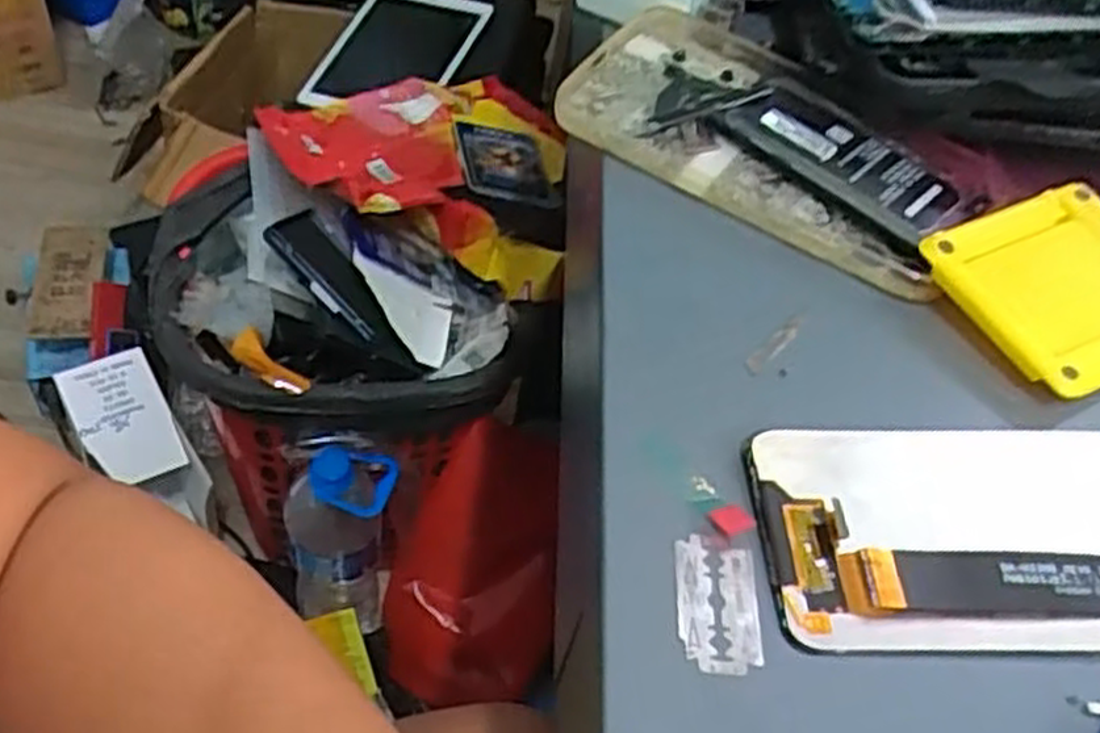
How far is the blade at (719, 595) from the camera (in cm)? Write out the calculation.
Endpoints: (713, 537), (722, 675)
Actual span ≈ 3.8 cm
Apparent span = √((722 - 713)² + (675 - 537)²) = 138 px
Focal length ≈ 980 px
Depth = focal length · actual span / apparent span = 980 · 3.8 / 138 = 27.0 cm
